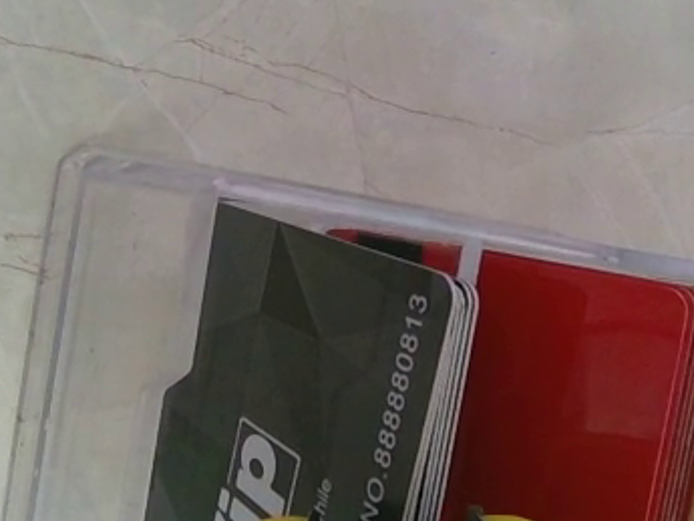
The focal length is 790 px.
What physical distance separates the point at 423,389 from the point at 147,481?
0.255 ft

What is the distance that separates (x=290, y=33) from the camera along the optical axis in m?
0.141

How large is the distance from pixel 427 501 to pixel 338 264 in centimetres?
2.9

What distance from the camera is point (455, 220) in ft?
0.504

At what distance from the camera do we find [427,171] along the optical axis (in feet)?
0.495

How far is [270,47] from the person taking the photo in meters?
0.140

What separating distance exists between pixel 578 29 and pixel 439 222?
4.9 cm

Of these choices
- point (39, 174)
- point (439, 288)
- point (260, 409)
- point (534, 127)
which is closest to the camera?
point (439, 288)

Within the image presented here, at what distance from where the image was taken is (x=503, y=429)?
3.84 inches

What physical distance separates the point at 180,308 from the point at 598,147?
0.090 metres

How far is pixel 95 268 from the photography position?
13.5cm

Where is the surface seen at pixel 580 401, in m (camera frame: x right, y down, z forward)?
(0.029, 0.017, 0.096)

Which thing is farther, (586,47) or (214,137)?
(586,47)

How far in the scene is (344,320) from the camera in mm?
93

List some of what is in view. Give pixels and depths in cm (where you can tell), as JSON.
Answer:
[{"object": "black card", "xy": [292, 381], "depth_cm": 10.0}, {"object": "clear tray", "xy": [71, 381]}, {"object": "credit cards", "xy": [552, 401], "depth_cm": 9.7}, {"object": "red card", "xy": [592, 381]}]

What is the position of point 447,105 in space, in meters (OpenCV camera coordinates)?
(0.019, -0.030, 0.151)

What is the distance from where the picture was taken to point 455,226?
6.05 inches

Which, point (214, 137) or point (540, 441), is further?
point (214, 137)
